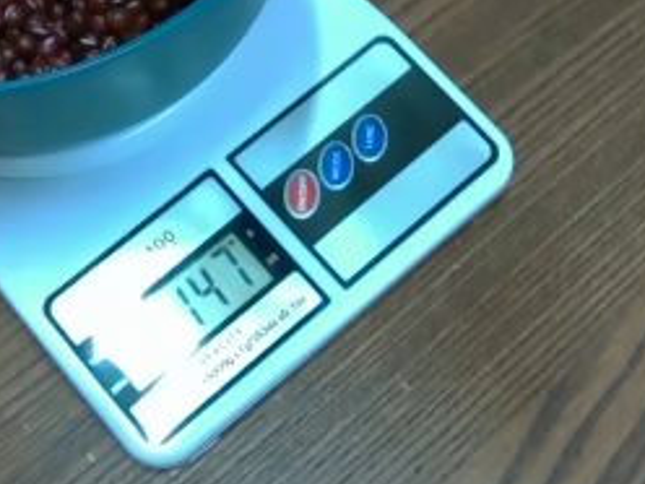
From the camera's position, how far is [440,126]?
0.898 ft

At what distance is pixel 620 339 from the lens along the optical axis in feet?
0.878

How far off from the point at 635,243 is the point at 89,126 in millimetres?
174

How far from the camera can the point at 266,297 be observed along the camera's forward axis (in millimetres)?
251

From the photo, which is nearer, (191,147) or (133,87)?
(133,87)

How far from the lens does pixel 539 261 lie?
27.6 centimetres

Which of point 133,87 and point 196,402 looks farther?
point 196,402

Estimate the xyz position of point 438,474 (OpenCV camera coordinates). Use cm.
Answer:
(3.3, 6.8, 25.0)

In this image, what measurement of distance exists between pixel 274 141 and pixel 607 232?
0.110m

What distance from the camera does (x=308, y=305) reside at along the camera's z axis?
0.252 m

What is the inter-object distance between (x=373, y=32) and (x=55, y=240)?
0.122m

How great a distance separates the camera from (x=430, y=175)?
0.881ft

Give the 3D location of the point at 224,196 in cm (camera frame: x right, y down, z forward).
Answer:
(-3.1, -1.4, 26.0)

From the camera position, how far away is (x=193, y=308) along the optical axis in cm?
24.9

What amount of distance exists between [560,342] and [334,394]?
0.233ft

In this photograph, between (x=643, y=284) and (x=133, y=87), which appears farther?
(x=643, y=284)

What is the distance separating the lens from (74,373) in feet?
0.786

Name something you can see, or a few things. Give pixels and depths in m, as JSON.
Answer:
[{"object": "scale", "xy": [394, 199], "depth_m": 0.265}]
